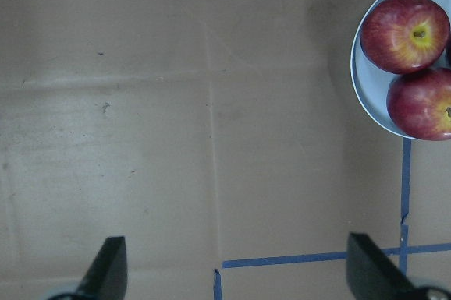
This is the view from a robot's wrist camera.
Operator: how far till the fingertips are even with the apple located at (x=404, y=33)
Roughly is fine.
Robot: 20 cm.
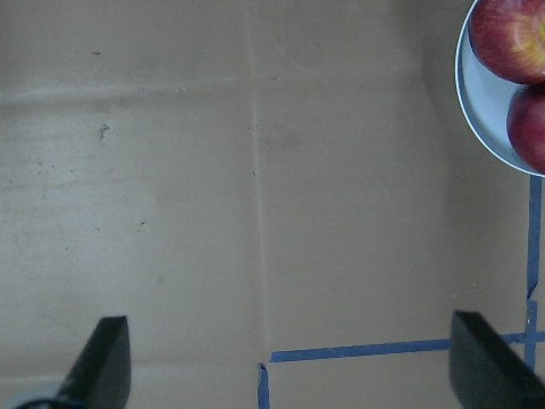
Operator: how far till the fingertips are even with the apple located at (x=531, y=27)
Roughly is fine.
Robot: 20 cm.
